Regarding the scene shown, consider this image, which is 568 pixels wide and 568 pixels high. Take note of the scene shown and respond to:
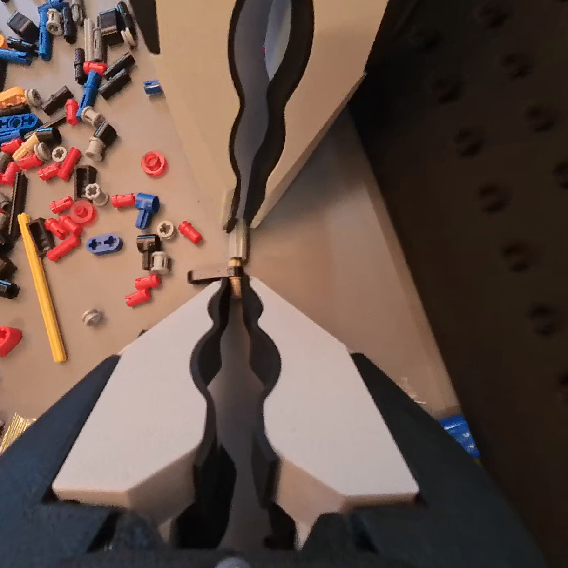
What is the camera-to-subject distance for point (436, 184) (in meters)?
0.143

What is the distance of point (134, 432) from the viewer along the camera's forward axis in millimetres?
68

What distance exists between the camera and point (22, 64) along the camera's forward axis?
0.184m

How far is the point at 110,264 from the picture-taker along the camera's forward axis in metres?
0.157

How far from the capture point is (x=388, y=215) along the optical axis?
15.8 cm

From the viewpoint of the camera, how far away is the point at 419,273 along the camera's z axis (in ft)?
0.482

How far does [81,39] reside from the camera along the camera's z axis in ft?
0.610

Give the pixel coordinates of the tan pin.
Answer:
[236,280]

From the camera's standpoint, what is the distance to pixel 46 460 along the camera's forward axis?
0.198 feet

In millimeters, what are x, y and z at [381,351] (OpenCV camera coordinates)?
(35, 27, 145)

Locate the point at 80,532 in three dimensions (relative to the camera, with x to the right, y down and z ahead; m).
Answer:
(-0.032, 0.039, 0.051)

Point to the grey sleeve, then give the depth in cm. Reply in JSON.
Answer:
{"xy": [238, 243], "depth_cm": 15.1}
